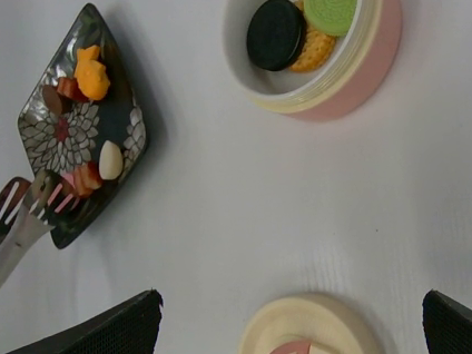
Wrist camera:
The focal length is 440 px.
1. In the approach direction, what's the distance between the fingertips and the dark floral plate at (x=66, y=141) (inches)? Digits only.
12.5
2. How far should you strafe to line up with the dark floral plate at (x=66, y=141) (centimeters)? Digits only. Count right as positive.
-25.9
